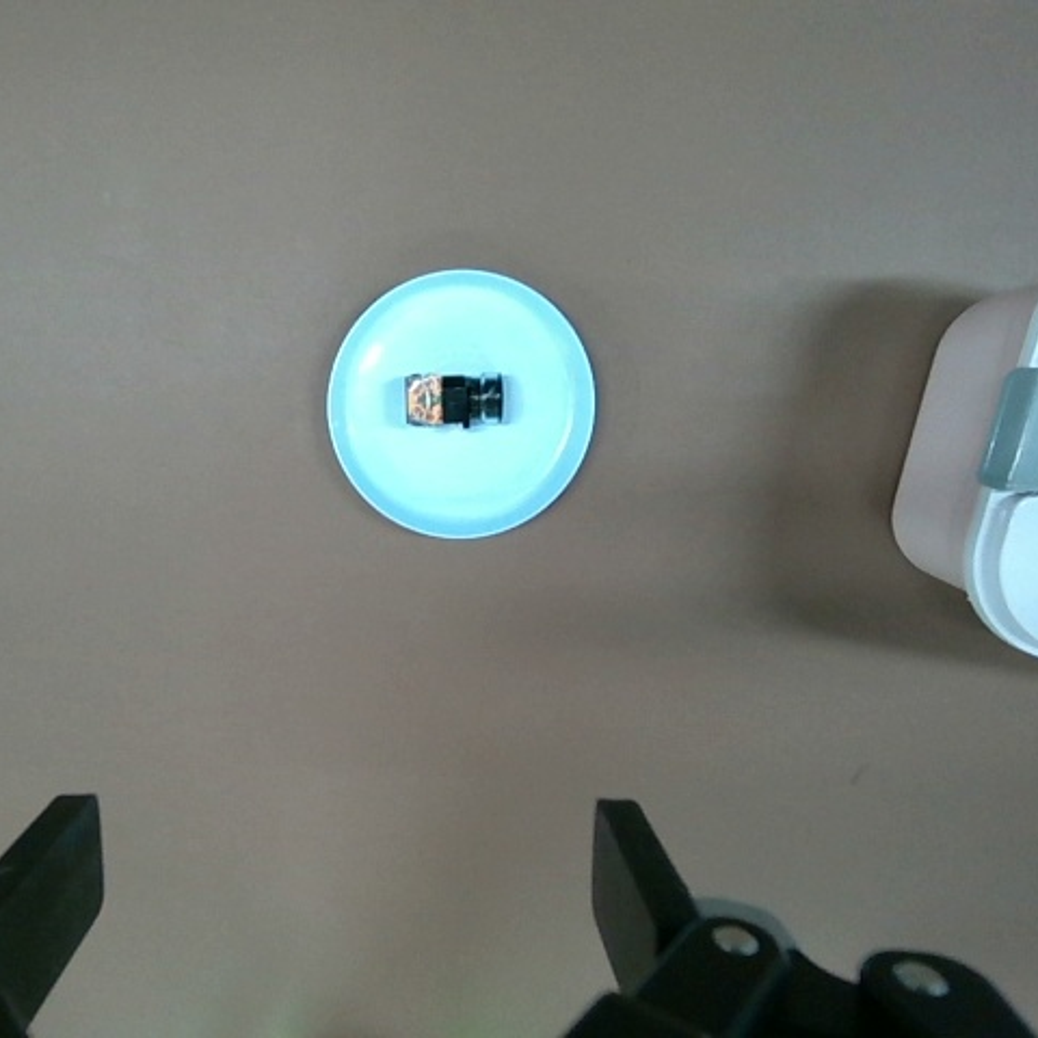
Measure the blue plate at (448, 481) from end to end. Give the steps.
Actual size ≈ 18.6 cm
Opposite edges: (460, 271), (460, 537)
Apparent size = 537 - 271 = 266 px
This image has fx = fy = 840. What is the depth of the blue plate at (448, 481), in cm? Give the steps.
Depth = focal length * actual size / apparent size = 840 * 18.6 / 266 = 58.7 cm
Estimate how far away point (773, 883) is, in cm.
64.9
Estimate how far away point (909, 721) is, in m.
0.623
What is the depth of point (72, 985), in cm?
69.3
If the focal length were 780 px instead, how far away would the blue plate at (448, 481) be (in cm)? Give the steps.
Depth = focal length * actual size / apparent size = 780 * 18.6 / 266 = 54.5 cm
